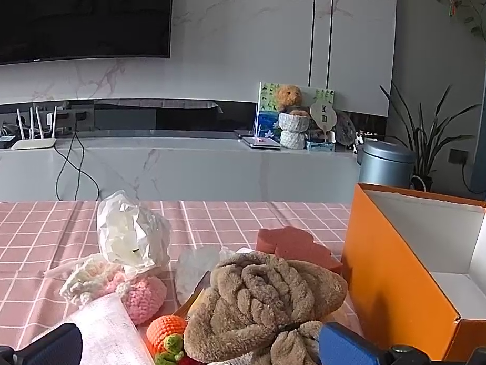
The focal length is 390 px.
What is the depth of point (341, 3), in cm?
162.6
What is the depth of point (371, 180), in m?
1.576
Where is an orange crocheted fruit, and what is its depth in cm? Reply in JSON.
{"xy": [167, 325], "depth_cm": 31.4}
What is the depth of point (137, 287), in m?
0.380
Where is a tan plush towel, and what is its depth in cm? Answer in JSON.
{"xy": [261, 306], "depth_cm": 27.2}
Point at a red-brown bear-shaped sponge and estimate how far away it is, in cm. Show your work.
Pixel: (290, 242)
Endpoints: (257, 233), (332, 254)
Apparent size = √((332 - 257)² + (254 - 233)²) = 78 px
True size ≈ 10.0 cm
Depth = focal length · true size / apparent size = 390 · 10.0 / 78 = 50.0 cm
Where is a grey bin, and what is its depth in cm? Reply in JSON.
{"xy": [386, 163], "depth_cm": 150.4}
